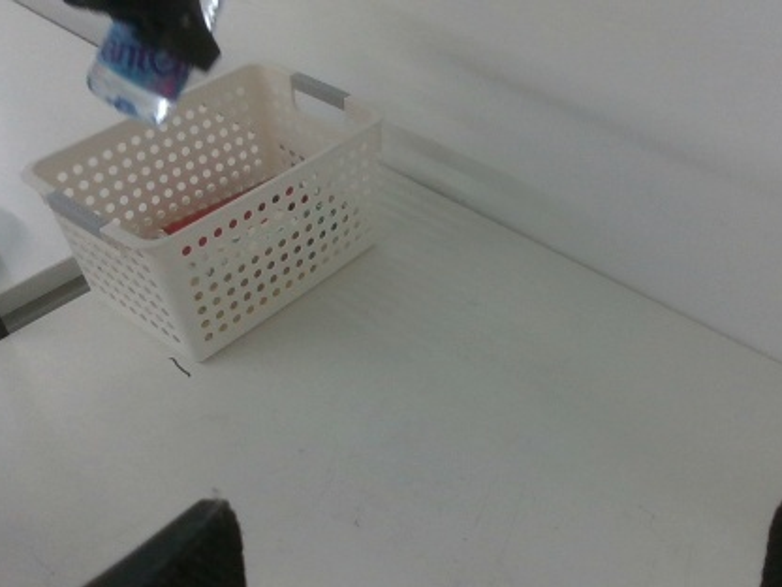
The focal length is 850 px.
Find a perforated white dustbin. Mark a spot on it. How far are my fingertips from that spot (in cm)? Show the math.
Where the fingertips would meet: at (505, 565), depth: about 11.9 cm
Perforated white dustbin: at (215, 215), depth: about 66.2 cm
Forward = object depth - fingertip depth = 66.2 - 11.9 = 54.3 cm
Right of the fingertips: about -19.5 cm
Down from the fingertips: about -12.7 cm
Straight-line distance = sqrt(forward^2 + right^2 + down^2) = sqrt(54.3^2 + (-19.5)^2 + (-12.7)^2) = 59.1 cm
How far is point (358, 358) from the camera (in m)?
0.766
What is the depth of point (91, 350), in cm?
77.1
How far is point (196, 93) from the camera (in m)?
0.808
